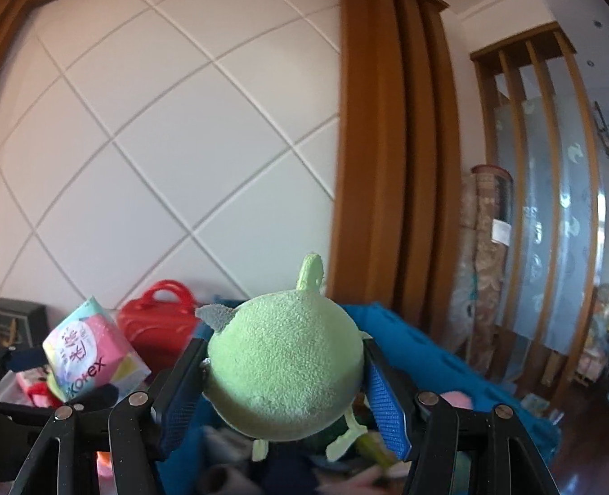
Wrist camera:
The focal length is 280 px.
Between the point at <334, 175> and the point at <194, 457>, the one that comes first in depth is the point at <194, 457>.
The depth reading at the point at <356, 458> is 13.9 inches.
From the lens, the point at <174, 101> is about 28.5 inches away.
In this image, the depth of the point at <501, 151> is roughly 44.4 inches.
